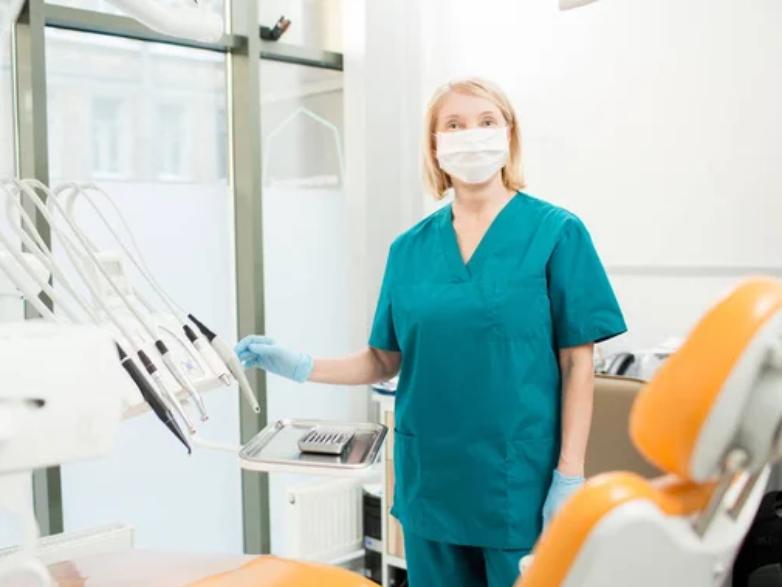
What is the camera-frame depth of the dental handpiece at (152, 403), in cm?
106.7
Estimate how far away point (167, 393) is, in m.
1.115
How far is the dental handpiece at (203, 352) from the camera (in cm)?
133.5
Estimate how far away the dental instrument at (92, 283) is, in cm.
120.3
